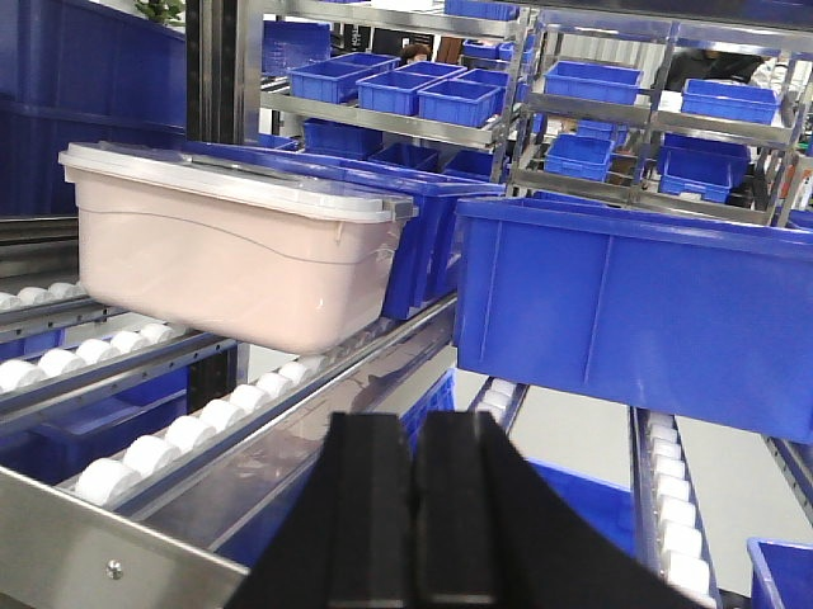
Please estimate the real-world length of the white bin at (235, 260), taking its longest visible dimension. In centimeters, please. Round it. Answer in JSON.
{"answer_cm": 30}

